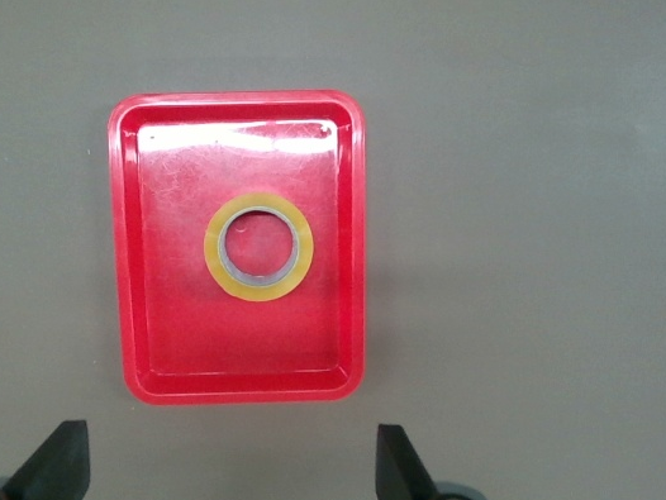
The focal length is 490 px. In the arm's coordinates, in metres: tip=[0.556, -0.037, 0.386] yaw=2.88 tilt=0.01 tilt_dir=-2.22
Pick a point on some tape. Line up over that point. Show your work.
Tape: pixel (256, 287)
Where the gripper would land: (253, 279)
Gap right in the image: about 0.003 m
Gap up in the image: about -0.007 m
Image right, in the arm's axes = (cos(yaw), sin(yaw)) = (cos(2.88), sin(2.88)) = (-0.966, 0.259)
Image up, in the arm's axes = (-sin(yaw), cos(yaw)) = (-0.259, -0.966)
Move = gap right * image right + gap up * image up = 0.003 * (-0.966, 0.259) + (-0.007) * (-0.259, -0.966) = (-0.001, 0.008) m
Goal = tip + move = (0.556, -0.037) + (-0.001, 0.008) = (0.555, -0.029) m
Length of the move = sqrt((-0.001)^2 + 0.008^2) = 0.008 m
Already lined up (within 0.02 m)? 0.008 < 0.02, so yes
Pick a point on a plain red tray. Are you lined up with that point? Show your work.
Plain red tray: pixel (188, 153)
Where the gripper would land: (253, 279)
Gap right in the image: about -0.070 m
Gap up in the image: about 0.135 m
Image right, in the arm's axes = (cos(yaw), sin(yaw)) = (cos(2.88), sin(2.88)) = (-0.966, 0.259)
Image up, in the arm's axes = (-sin(yaw), cos(yaw)) = (-0.259, -0.966)
Move = gap right * image right + gap up * image up = -0.070 * (-0.966, 0.259) + 0.135 * (-0.259, -0.966) = (0.033, -0.149) m
Goal = tip + move = (0.556, -0.037) + (0.033, -0.149) = (0.589, -0.186) m
Length of the move = sqrt(0.033^2 + (-0.149)^2) = 0.153 m
Lined up (within 0.02 m)? 0.153 >= 0.02, so no
